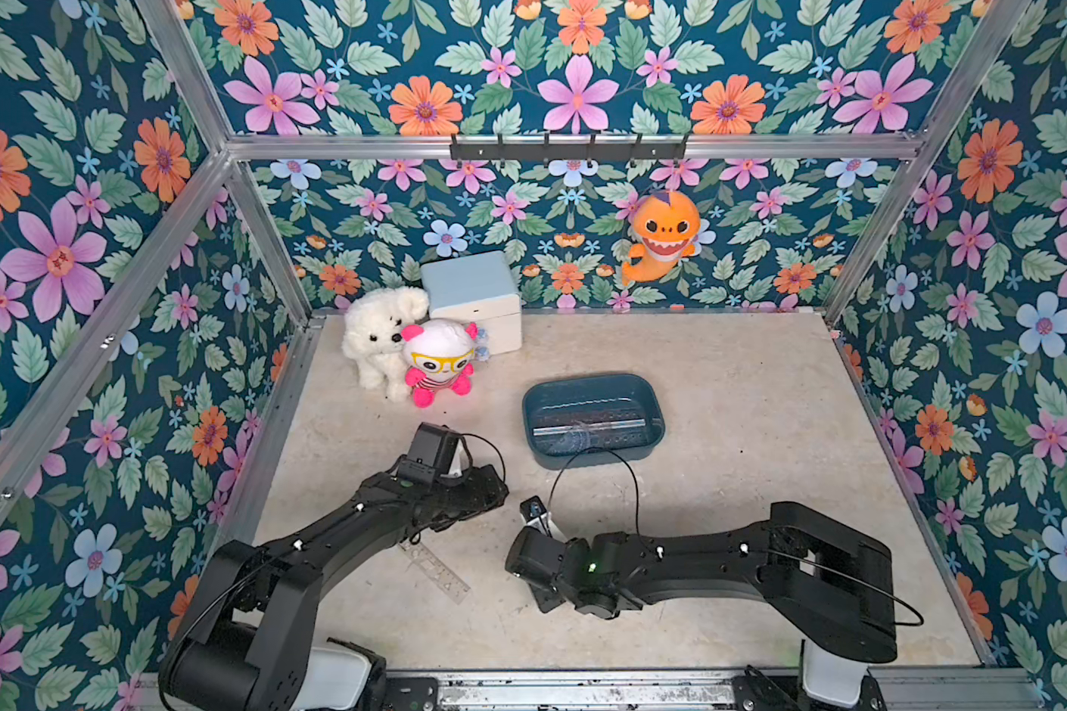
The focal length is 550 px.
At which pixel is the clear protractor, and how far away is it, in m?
(581, 442), 1.007 m
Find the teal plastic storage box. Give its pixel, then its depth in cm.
(574, 420), 104.1 cm
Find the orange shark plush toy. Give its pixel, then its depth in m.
(666, 223), 0.983 m
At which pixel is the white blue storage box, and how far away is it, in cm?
(480, 290), 104.5 cm
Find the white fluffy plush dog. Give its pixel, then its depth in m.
(376, 321), 0.950 m
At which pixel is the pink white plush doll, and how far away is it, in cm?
(442, 351), 95.7 cm
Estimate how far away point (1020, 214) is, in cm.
78.4
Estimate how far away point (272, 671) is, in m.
0.42
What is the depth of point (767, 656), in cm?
79.3
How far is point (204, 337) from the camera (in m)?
0.94
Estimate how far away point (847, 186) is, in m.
1.03
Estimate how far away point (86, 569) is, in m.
0.70
